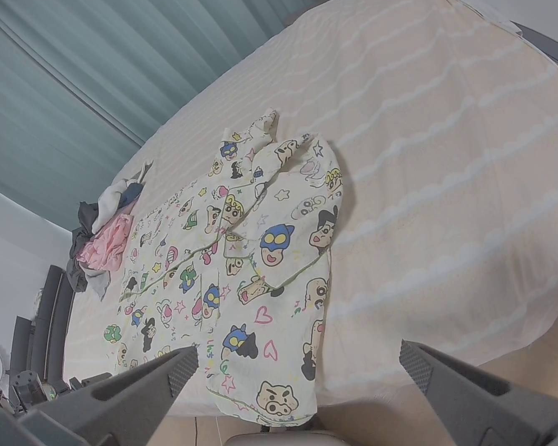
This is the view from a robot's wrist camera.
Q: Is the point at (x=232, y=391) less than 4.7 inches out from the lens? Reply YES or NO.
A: NO
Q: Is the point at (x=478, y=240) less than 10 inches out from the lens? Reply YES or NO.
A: YES
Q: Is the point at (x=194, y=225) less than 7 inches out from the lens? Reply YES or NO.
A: NO
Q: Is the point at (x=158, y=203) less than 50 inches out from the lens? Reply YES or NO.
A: YES
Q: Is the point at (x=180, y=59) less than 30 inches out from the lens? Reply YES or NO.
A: NO
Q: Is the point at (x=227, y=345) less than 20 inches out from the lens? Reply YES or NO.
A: YES
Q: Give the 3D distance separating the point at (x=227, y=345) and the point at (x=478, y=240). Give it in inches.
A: ~11.8 inches
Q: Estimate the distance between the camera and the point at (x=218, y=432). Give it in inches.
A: ~22.8 inches
